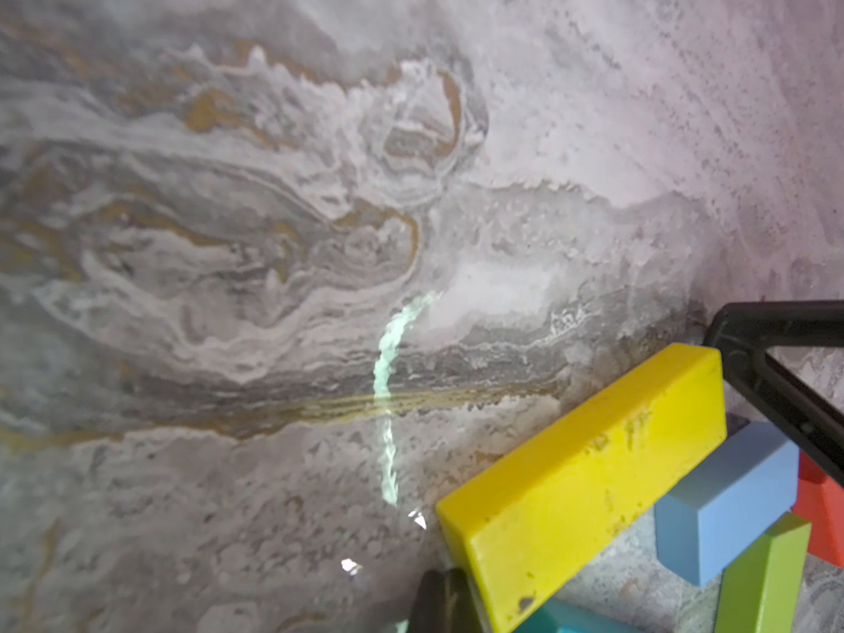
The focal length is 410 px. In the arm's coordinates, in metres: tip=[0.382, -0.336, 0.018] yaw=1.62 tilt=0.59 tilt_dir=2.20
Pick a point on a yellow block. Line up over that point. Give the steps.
Yellow block: at (585, 477)
Where the gripper would land: (438, 580)
Error right in the picture ≈ 0.031 m
Error up in the picture ≈ 0.023 m
Picture right, in the arm's axes = (cos(yaw), sin(yaw)) = (cos(1.62), sin(1.62)) = (-0.049, 0.999)
Picture up, in the arm's axes = (-sin(yaw), cos(yaw)) = (-0.999, -0.049)
Move = error right × picture right + error up × picture up = 0.031 × (-0.049, 0.999) + 0.023 × (-0.999, -0.049) = (-0.024, 0.030) m
Goal = tip + move = (0.382, -0.336) + (-0.024, 0.030) = (0.358, -0.306) m
Length of the move = √((-0.024)² + 0.030²) = 0.038 m
Lined up before moving (within 0.02 m)? 0.038 ≥ 0.02, so no
